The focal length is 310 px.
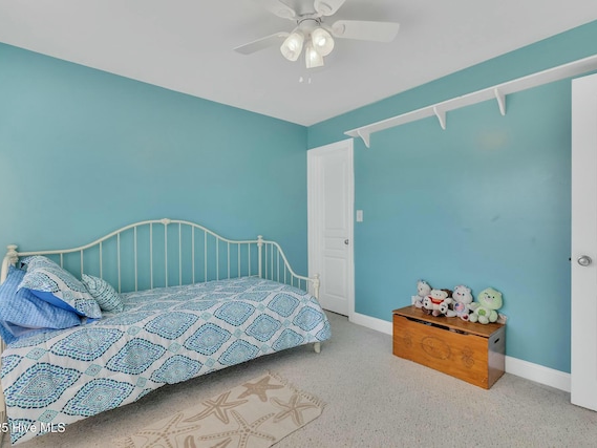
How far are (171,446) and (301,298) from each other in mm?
1282

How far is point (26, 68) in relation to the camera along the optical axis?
2.23 metres

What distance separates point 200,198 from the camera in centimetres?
308

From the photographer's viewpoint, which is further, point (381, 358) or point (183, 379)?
point (381, 358)

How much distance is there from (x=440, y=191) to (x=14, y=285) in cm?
301

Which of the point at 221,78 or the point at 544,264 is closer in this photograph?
the point at 544,264

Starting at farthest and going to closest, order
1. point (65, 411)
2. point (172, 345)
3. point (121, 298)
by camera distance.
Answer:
point (121, 298)
point (172, 345)
point (65, 411)

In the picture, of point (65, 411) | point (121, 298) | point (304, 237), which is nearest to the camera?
point (65, 411)

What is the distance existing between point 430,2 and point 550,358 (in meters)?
2.40

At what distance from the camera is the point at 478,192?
94.8 inches

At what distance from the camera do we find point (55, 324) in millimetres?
1671

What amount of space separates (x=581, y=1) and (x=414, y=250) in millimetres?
1955

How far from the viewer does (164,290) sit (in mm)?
2625

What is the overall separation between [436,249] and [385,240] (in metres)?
0.54

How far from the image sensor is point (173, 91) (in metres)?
2.89

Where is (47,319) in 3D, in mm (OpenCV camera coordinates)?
(-1333, 508, 1659)

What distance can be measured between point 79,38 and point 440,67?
8.61 ft

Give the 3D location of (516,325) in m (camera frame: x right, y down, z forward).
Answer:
(1.60, 0.75, 2.21)

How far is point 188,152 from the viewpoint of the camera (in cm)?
299

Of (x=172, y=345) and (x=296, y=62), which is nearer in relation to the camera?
(x=172, y=345)

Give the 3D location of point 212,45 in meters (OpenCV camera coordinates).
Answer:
(-0.60, -1.24, 2.14)

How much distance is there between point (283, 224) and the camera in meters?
3.73

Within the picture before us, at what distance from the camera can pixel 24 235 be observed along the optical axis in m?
2.22
